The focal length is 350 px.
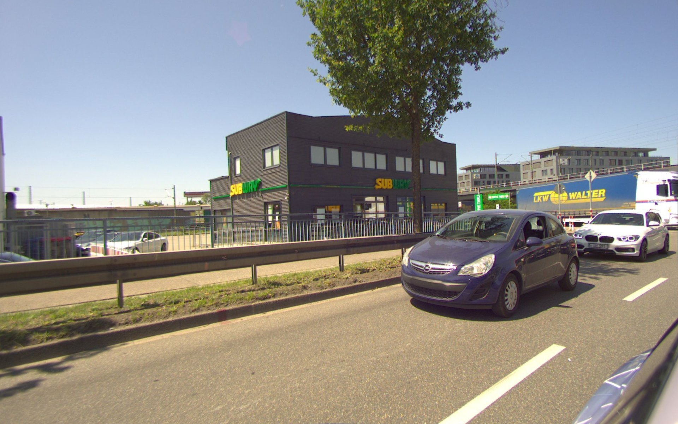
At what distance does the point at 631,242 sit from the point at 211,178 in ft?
80.0

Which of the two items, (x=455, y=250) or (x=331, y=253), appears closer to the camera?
(x=455, y=250)

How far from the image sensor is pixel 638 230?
9852 mm

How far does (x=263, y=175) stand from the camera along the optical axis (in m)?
21.0

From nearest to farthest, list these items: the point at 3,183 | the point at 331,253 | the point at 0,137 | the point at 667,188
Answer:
the point at 331,253, the point at 0,137, the point at 3,183, the point at 667,188

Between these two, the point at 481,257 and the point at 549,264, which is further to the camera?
the point at 549,264

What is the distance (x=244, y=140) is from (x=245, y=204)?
3.96 metres

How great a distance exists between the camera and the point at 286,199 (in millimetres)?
19326

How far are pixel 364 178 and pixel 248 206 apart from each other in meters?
7.71

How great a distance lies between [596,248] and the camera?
10.4 m

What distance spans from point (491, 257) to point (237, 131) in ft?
68.7

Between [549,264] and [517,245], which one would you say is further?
[549,264]

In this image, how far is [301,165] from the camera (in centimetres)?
1967

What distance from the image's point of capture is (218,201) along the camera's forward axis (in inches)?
1010

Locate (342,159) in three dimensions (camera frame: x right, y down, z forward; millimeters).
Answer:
(501, -2881, 21754)

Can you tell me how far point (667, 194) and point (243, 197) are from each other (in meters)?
27.8

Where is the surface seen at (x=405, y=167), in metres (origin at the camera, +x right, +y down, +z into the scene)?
(5.34, -2.93, 26.14)

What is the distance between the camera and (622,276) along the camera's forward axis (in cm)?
756

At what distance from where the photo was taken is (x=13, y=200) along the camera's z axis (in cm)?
1637

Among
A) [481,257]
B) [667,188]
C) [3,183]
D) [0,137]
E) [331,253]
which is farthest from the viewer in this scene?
[667,188]

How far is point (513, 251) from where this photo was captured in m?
4.98

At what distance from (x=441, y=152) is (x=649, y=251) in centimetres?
2007

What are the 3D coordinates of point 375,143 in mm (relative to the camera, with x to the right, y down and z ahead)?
(2780, -4177, 23807)
